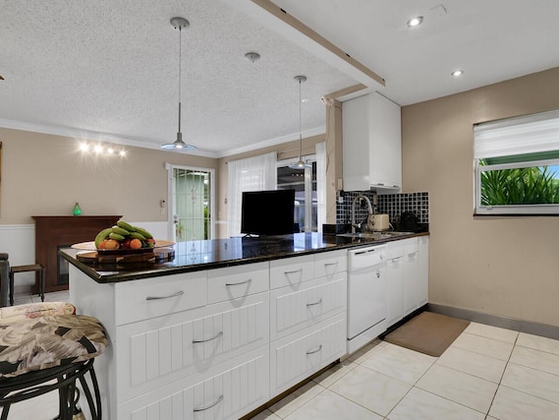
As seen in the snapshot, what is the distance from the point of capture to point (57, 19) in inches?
81.4

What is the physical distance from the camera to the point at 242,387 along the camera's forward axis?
1.47 m

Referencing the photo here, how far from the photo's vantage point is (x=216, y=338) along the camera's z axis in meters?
1.36

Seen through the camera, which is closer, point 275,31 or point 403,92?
point 275,31

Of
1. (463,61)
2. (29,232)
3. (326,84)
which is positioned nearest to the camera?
(463,61)

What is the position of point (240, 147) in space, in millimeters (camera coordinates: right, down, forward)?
(-781, -1264, 5970)

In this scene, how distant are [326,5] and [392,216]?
99.0 inches

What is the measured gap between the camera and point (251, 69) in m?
2.75

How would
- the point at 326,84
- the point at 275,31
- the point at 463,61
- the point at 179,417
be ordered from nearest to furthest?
the point at 179,417
the point at 275,31
the point at 463,61
the point at 326,84

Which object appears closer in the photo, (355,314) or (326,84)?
(355,314)

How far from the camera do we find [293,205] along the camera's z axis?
362 centimetres

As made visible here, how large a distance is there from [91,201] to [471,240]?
550 centimetres

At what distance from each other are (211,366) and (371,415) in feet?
3.17

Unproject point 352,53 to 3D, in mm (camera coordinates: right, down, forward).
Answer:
(607, -1296, 2444)

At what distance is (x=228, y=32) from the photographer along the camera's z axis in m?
2.19

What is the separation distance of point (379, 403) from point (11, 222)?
17.1 ft

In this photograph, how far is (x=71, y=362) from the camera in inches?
39.6

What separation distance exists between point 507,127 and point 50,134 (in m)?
6.04

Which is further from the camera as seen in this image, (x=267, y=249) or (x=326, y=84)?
(x=326, y=84)

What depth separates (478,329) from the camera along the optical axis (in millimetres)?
2798

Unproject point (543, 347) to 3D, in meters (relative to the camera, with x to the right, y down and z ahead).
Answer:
(2.18, 1.13, 2.39)

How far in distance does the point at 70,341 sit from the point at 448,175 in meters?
3.44

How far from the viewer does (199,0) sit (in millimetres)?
1850
